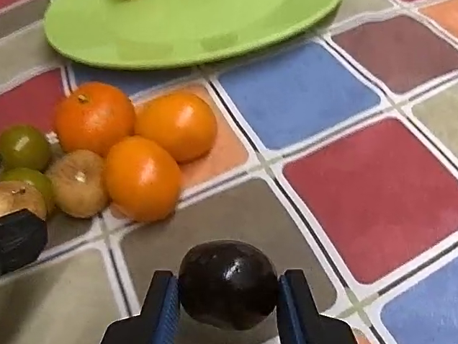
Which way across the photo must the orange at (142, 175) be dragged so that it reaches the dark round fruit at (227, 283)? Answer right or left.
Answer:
Right
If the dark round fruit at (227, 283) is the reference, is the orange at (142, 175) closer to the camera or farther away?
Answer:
Farther
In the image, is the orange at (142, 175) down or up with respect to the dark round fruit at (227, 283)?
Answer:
Up
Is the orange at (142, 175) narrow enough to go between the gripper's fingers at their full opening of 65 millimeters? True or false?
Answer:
True
